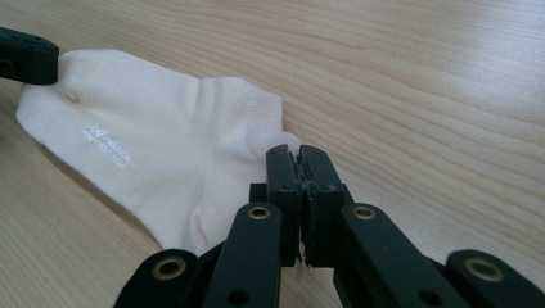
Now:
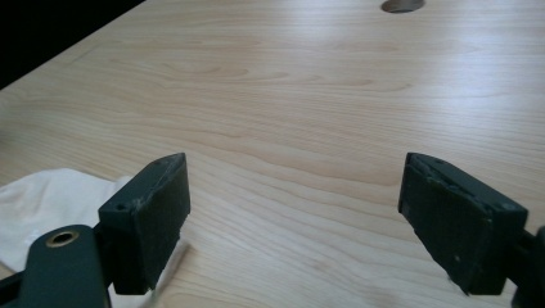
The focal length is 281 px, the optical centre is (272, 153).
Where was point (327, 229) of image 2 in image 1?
[519, 187]
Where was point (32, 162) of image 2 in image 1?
[77, 47]
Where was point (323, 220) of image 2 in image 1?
[510, 174]
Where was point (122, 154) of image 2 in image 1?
[197, 52]
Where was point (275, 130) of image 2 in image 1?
[415, 46]
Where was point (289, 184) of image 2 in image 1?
[450, 120]
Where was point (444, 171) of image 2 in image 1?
on the gripper
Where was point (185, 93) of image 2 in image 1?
out of view
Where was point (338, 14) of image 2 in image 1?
out of view
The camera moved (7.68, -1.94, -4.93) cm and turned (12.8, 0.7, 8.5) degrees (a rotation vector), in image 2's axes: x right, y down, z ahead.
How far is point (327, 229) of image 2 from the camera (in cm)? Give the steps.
Match in image 1: (519, 187)
Lens distortion: small
Corrected for the turn = (519, 187) rotated by (-12.8, -0.7, -8.5) degrees = (529, 214)
Parallax in x = 529 - 327 = 202 px
Pixels from centre = 529 - 272 = 257 px
Depth = (focal length * move right - pixels from centre * move ahead) / parallax = (281 * 7.68 - 257 * (-4.93)) / 202 = (2158.08 - (-1267.01)) / 202 = 3425.09 / 202 = 17.0 cm
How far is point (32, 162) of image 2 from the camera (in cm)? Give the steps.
Match in image 1: (77, 47)
Lens distortion: small
Corrected for the turn = (77, 47) rotated by (-12.8, -0.7, -8.5) degrees = (72, 142)
Parallax in x = 72 - 32 = 40 px
Pixels from centre = 72 - 272 = -200 px
Depth = (focal length * move right - pixels from centre * move ahead) / parallax = (281 * 7.68 - (-200) * (-4.93)) / 40 = (2158.08 - 986) / 40 = 1172.08 / 40 = 29.3 cm
